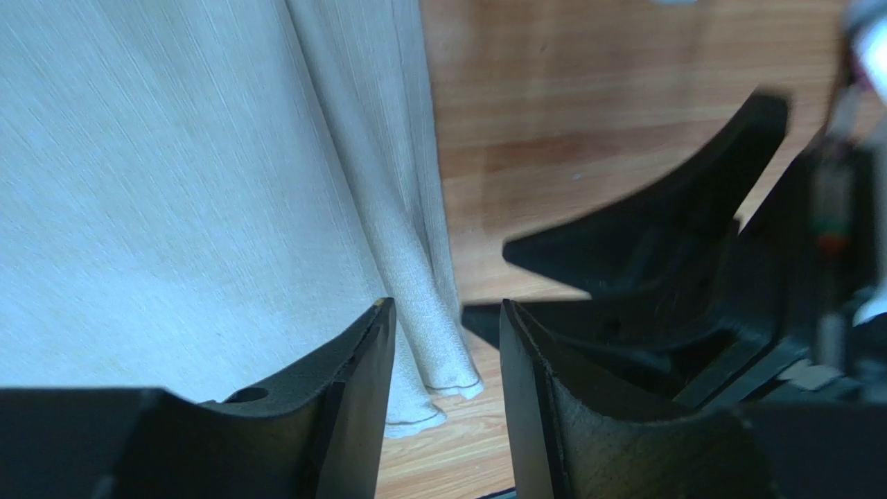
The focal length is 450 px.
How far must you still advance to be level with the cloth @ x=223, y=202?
About 5.1 centimetres along the axis.
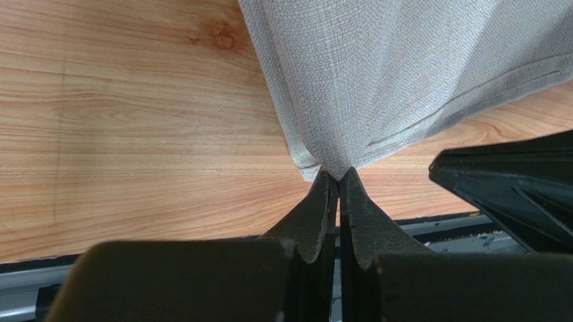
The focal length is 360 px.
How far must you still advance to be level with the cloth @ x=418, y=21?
About 3.6 centimetres along the axis.
